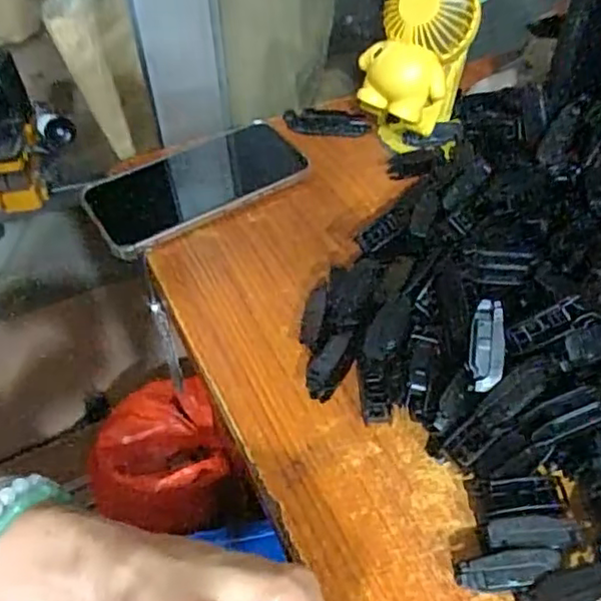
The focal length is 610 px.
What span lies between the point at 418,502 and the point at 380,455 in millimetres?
32

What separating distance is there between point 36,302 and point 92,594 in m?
1.065

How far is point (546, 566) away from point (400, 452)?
0.091 m

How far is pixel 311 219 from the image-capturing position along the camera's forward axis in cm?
46.6

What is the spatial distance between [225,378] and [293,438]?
60 millimetres

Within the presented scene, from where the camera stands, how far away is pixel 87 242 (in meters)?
1.265

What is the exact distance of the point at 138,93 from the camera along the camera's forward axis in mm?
700

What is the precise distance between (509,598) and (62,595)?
201 millimetres

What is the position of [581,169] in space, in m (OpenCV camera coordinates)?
(0.184, -0.086, 0.390)

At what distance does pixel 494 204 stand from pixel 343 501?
8.28 inches

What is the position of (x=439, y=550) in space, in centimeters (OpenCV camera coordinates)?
(7.0, 12.5, 31.0)

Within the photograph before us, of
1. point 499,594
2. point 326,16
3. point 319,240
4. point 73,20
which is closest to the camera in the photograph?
point 499,594

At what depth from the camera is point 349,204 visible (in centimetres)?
47.6

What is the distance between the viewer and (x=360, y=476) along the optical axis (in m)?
0.335

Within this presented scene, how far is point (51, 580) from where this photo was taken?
25.8 centimetres

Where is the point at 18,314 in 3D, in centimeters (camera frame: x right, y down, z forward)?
(-53.2, 2.4, 118.5)

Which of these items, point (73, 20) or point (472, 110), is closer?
point (472, 110)

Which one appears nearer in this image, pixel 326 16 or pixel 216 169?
pixel 216 169

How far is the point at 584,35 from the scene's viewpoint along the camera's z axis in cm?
43.3

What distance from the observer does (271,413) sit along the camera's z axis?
361 mm

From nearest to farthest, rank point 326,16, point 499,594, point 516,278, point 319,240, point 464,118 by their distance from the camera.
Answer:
point 499,594 → point 516,278 → point 319,240 → point 464,118 → point 326,16

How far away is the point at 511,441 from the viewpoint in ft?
1.011

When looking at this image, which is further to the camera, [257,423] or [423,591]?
[257,423]
